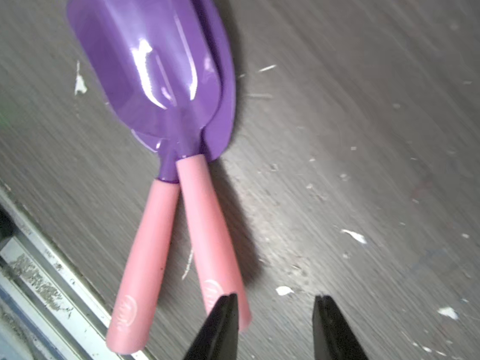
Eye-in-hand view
State the up/down offset of the purple shovel seen at (146, 22) from the gripper's pointing line in the end effector's frame. Reply in plain English.
=> Nudge it 0.074 m up.
How far is the purple shovel seen at (146, 22) beyond where the jaws currently end, along the gripper axis? Reply in plain English.
=> Around 0.105 m to go.
Check whether the purple shovel seen at (146, 22) lies right of the TCP.
=> Nope
